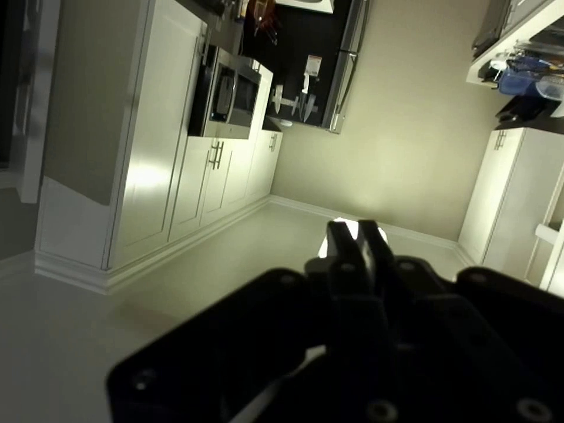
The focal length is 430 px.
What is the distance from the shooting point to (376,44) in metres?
3.892

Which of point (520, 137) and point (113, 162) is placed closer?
point (113, 162)

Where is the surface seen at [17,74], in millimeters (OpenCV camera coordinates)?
(-877, -454, 1424)

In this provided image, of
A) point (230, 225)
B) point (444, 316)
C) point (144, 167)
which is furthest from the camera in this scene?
point (230, 225)

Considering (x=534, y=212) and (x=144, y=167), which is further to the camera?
(x=534, y=212)

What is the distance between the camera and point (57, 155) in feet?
5.101

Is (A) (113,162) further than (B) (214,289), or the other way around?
(B) (214,289)

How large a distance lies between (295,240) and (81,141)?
5.704 ft

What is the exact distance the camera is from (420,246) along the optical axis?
3.808m

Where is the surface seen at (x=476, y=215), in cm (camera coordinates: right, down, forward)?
(166.1, 3.3, 371.0)

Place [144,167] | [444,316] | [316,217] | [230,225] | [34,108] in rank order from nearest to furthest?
[444,316]
[34,108]
[144,167]
[230,225]
[316,217]

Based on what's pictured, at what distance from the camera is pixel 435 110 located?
3.926 metres

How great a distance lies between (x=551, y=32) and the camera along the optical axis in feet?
8.869

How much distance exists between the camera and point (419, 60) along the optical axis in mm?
3863

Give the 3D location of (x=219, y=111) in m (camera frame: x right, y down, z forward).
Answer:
(-0.312, -0.499, 2.144)

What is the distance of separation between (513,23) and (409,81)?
1.121 meters

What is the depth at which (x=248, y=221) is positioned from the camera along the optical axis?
323.1 centimetres

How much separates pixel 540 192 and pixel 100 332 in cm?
308.7

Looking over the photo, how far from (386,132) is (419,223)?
0.919 metres

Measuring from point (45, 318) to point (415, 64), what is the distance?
359.3 cm

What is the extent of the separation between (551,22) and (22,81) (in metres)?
2.606

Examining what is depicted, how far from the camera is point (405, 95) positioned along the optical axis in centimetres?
393.2

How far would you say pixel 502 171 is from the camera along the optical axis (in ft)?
11.008
